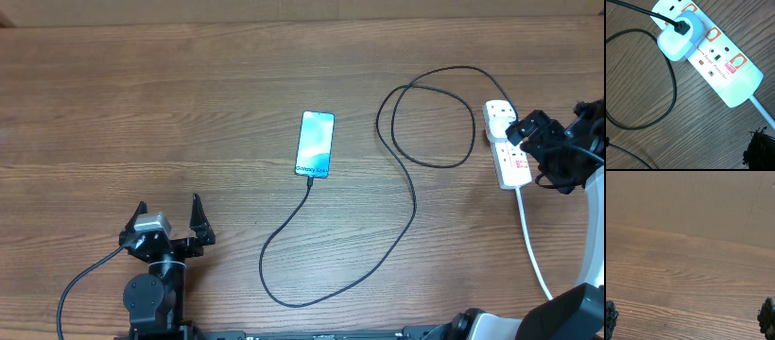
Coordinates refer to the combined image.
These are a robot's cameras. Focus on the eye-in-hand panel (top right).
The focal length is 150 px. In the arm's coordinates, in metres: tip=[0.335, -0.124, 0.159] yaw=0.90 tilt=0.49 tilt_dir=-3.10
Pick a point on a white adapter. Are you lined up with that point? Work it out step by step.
White adapter: pixel (679, 36)
Spot straight below the gripper: (712, 98)
Gap right in the picture ≈ -0.039 m
Gap up in the picture ≈ 0.092 m
Picture right, in the arm's axes = (cos(yaw), sin(yaw)) = (cos(0.90), sin(0.90)) = (0.622, 0.783)
Picture up, in the arm's axes = (-sin(yaw), cos(yaw)) = (-0.783, 0.622)
Move = gap right × picture right + gap up × picture up = -0.039 × (0.622, 0.783) + 0.092 × (-0.783, 0.622) = (-0.096, 0.027) m
Goal = tip + move = (0.335, -0.124) + (-0.096, 0.027) = (0.239, -0.097) m
Distance to move = √((-0.096)² + 0.027²) = 0.100 m
Lined up (within 0.02 m)? 0.100 ≥ 0.02, so no
